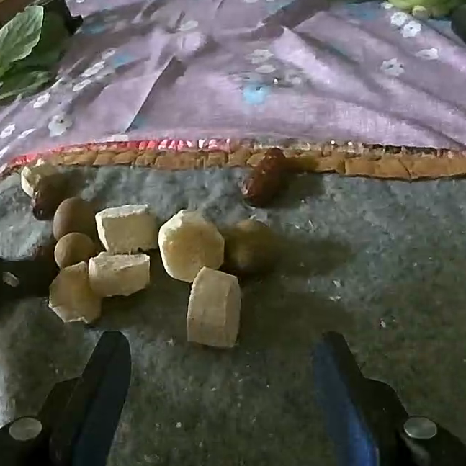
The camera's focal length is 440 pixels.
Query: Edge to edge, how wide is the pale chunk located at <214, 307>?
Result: 2.0 cm.
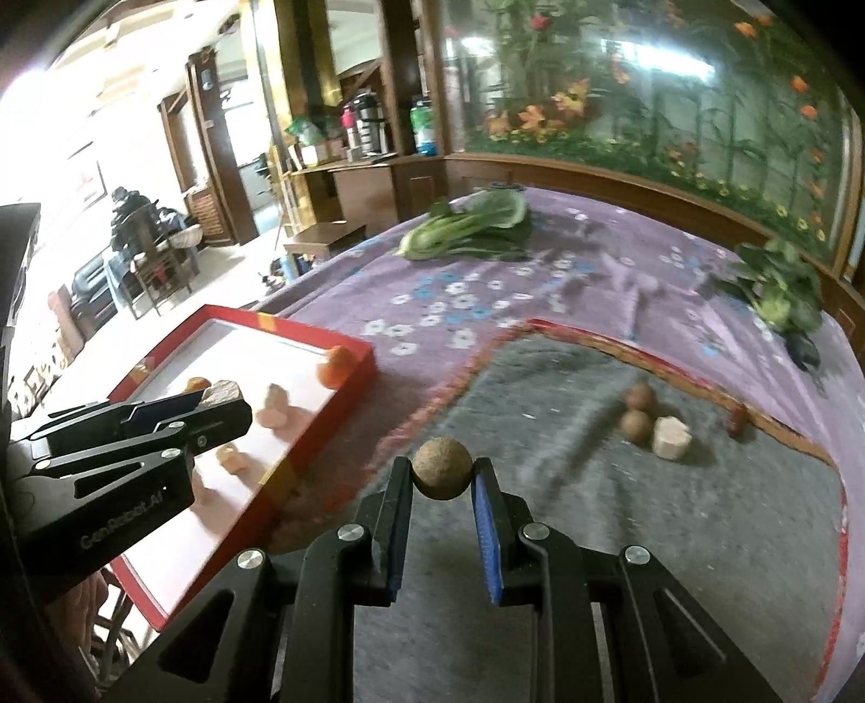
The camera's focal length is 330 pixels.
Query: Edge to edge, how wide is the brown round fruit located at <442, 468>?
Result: 2.2 cm.
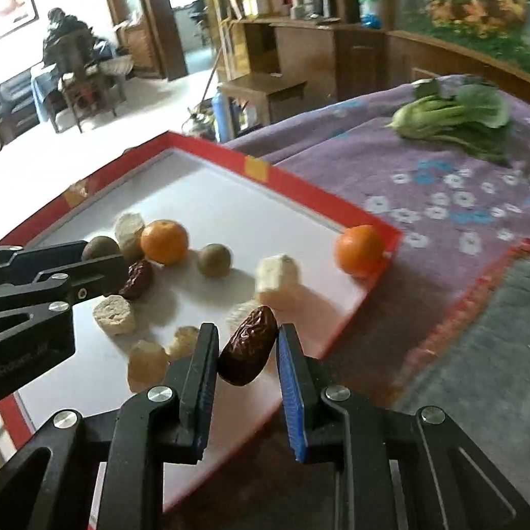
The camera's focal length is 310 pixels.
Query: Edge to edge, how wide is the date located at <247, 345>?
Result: 1.7 cm.
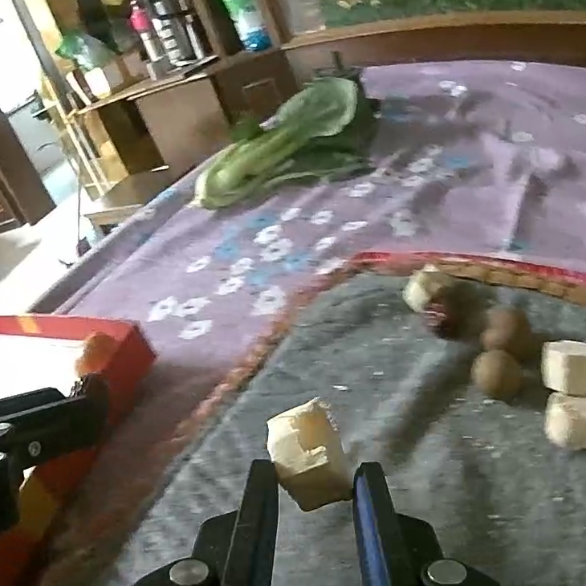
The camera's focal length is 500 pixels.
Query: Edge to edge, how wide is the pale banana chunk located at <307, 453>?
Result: 1.7 cm.
